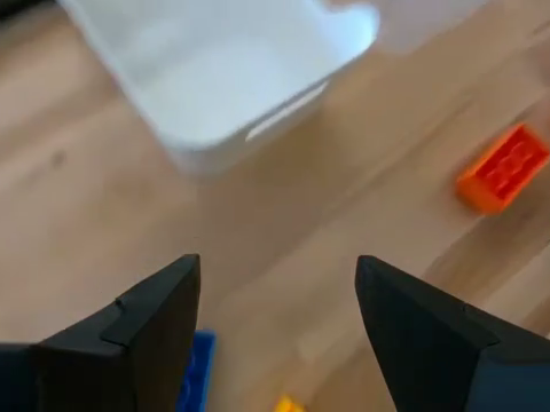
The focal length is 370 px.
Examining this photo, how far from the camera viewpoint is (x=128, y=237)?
0.779ft

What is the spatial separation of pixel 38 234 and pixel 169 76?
0.459 feet

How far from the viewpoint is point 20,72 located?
25.0 centimetres

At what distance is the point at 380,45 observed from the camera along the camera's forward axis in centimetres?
30.2

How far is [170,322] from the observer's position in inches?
3.01

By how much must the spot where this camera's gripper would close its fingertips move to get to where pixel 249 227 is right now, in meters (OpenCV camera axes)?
(-0.021, -0.006, 0.142)

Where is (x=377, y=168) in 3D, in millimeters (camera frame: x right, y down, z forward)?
(74, -27, 277)

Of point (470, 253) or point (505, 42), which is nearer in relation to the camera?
point (470, 253)

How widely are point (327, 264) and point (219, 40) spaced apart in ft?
0.60

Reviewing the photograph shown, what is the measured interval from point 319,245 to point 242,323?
0.07 metres

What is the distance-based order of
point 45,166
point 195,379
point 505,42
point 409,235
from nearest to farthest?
point 195,379, point 45,166, point 409,235, point 505,42

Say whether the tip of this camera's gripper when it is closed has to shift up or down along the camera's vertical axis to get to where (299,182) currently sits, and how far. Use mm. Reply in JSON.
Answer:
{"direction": "up", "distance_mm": 37}

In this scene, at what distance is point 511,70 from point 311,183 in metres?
0.20

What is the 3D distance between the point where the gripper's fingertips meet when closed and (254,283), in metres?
0.14

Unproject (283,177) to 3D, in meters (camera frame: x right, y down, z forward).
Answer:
(0.006, -0.020, 0.264)

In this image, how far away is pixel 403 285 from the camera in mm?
86

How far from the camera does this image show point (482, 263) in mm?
273

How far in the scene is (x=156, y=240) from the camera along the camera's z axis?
24.0 centimetres

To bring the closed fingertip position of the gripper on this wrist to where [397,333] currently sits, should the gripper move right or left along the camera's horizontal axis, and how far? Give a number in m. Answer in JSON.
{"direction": "right", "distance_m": 0.024}

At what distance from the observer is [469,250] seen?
0.27 m

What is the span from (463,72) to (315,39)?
0.433 feet

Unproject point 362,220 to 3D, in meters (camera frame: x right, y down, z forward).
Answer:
(0.061, 0.010, 0.266)

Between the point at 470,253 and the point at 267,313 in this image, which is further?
the point at 470,253

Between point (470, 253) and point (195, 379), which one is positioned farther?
point (470, 253)

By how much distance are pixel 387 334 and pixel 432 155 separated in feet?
0.75

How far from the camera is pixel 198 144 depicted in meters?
0.18

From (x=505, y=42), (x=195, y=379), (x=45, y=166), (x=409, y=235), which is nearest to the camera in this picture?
(x=195, y=379)
